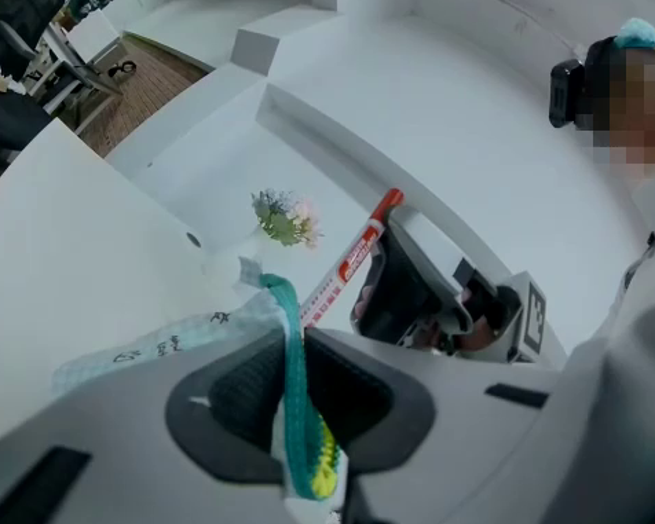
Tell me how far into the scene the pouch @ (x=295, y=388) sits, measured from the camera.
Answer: 103 mm
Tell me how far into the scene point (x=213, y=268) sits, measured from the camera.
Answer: 493 mm
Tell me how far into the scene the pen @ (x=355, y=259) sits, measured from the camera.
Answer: 150 mm
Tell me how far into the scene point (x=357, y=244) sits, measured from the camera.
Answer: 153 mm
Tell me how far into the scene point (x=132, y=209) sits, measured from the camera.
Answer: 334 mm
